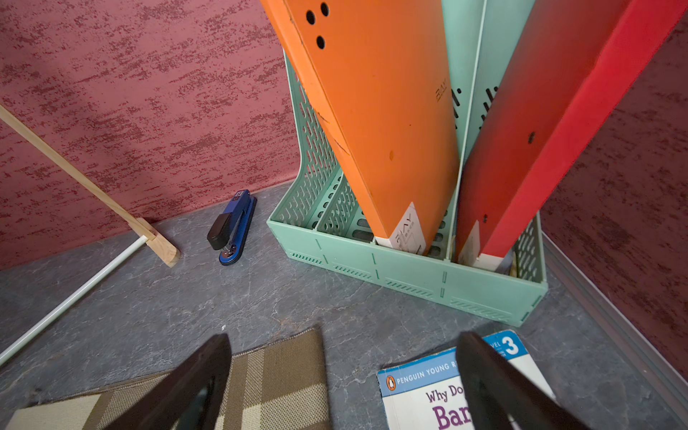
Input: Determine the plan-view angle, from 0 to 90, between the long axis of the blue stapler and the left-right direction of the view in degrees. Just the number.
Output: 82
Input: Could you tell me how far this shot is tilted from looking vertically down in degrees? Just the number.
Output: 44
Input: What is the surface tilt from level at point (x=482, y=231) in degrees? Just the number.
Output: 81
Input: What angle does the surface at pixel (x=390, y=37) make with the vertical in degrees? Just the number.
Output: 13
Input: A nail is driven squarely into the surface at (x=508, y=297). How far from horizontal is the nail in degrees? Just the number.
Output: 2
